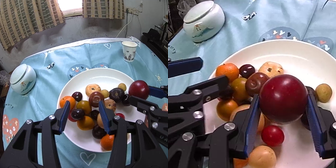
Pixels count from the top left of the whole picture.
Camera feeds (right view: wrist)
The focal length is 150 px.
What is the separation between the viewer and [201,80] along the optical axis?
330 millimetres

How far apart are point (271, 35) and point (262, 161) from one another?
27.4 cm

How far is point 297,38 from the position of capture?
1.008 feet

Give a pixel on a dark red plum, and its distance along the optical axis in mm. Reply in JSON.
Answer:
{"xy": [283, 98], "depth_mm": 98}

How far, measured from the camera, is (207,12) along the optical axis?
14.51 inches

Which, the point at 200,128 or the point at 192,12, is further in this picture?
the point at 192,12

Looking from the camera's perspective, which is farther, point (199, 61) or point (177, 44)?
point (177, 44)

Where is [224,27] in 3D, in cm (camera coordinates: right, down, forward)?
(-8.7, -16.3, 41.6)

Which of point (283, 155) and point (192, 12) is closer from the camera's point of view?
point (283, 155)

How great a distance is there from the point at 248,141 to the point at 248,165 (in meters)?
0.14

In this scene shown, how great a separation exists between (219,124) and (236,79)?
0.278ft

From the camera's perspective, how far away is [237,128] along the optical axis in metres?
0.08

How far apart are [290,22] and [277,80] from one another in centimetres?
28.9

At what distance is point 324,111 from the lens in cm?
8.8

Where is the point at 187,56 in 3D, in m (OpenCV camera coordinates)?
(-0.196, -0.074, 0.408)

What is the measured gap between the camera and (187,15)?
39.0 centimetres

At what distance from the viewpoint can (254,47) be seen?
292mm

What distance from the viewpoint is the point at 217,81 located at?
15.0 centimetres
